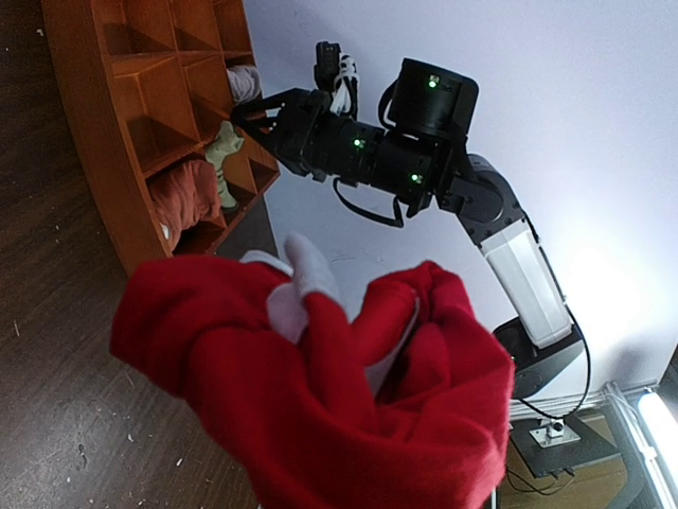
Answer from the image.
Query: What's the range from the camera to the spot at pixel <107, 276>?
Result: Approx. 8.7 inches
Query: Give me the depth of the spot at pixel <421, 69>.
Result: Approx. 10.3 inches
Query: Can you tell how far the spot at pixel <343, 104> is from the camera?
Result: Approx. 12.5 inches
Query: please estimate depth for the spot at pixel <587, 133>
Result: Approx. 19.7 inches
